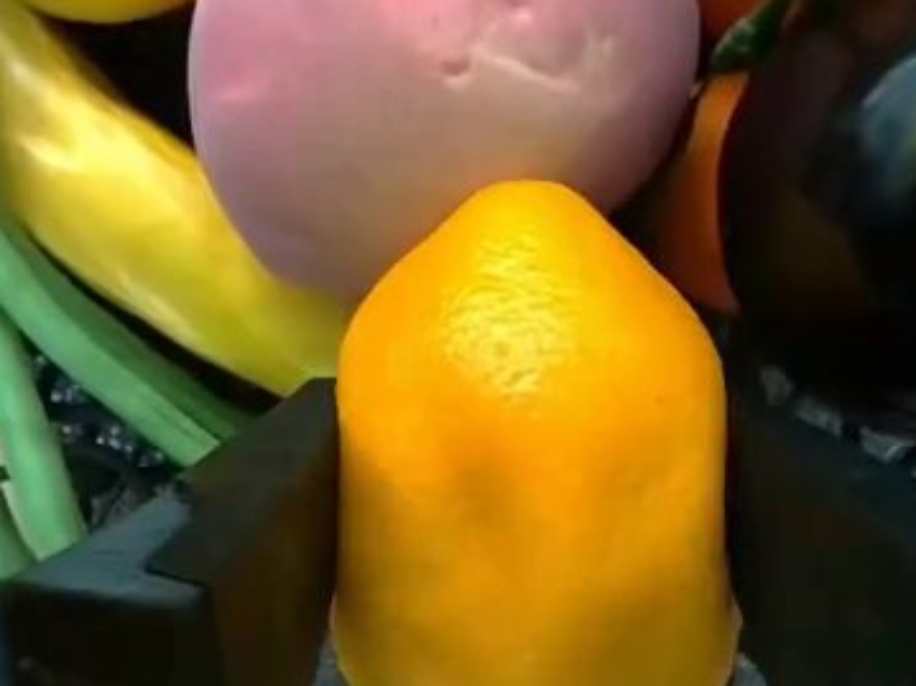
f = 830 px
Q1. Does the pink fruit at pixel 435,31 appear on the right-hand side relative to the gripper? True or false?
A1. False.

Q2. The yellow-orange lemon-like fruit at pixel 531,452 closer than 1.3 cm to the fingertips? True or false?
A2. False.

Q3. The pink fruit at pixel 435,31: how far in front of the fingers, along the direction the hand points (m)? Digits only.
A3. 0.016

